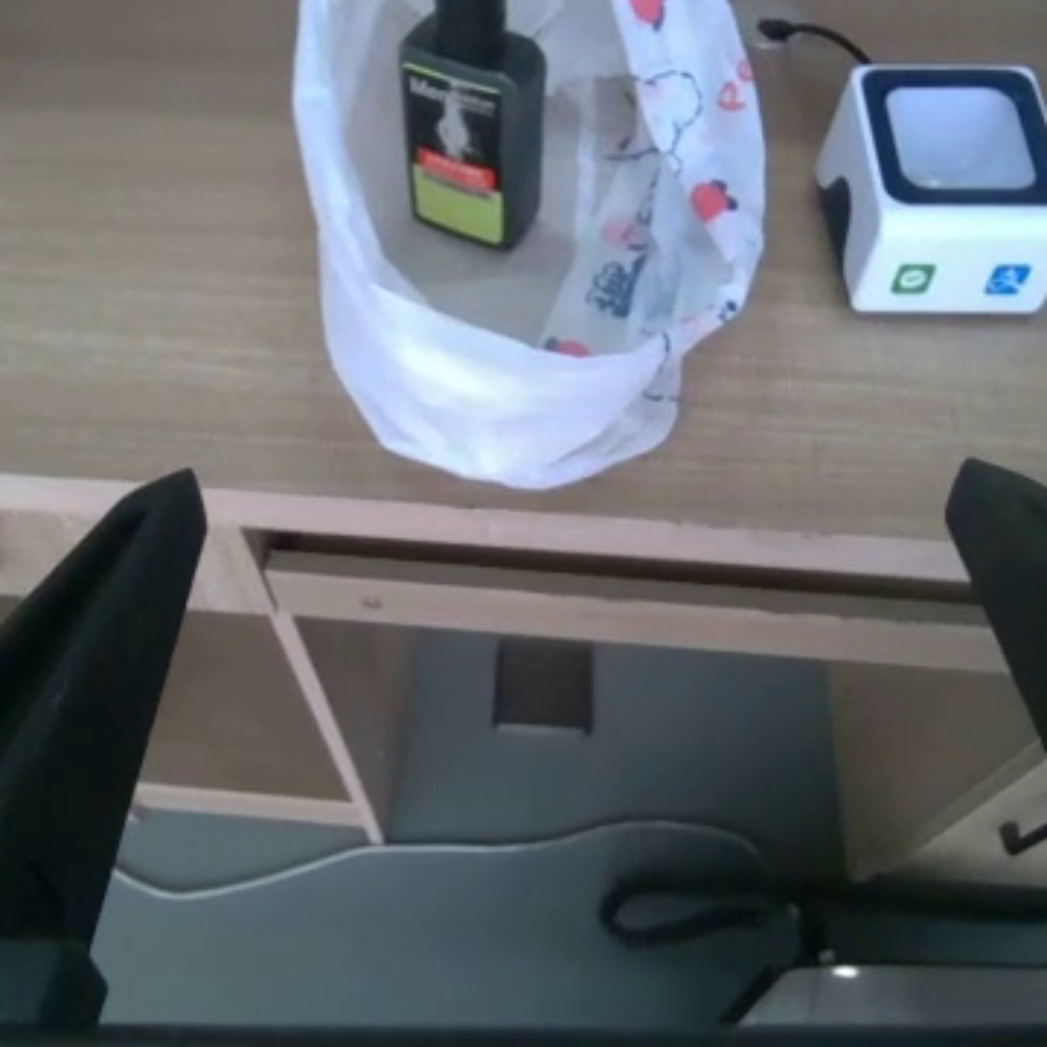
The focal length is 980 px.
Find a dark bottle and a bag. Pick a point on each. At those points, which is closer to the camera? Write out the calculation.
Dark bottle: pixel (472, 68), depth ~ 41.3 cm
Bag: pixel (504, 353), depth ~ 33.4 cm
Compare the depths: 33.4 < 41.3
Closer: bag
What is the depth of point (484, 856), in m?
1.022
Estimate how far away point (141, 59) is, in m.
0.592
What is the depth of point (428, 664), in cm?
114.5
